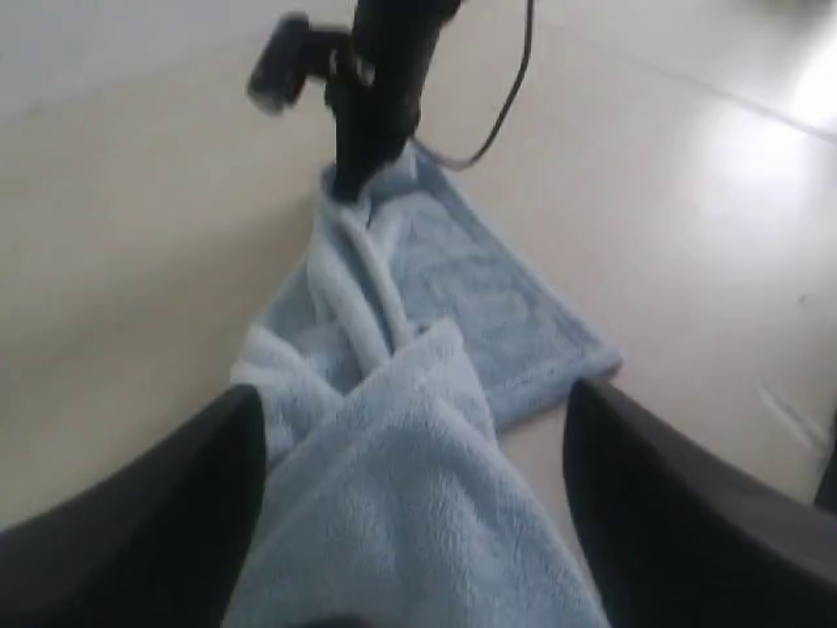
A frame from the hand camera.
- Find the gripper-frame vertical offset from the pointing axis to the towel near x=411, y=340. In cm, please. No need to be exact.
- Move the gripper 9 centimeters down.
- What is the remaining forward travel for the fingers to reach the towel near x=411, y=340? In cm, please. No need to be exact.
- It's 24 centimeters.
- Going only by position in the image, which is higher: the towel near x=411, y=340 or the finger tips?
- In the image, the towel near x=411, y=340 appears higher than the finger tips.
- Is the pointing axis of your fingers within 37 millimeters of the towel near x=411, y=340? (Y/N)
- N
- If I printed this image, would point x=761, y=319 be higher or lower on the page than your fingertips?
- In the image, point x=761, y=319 appears higher than the fingertips.
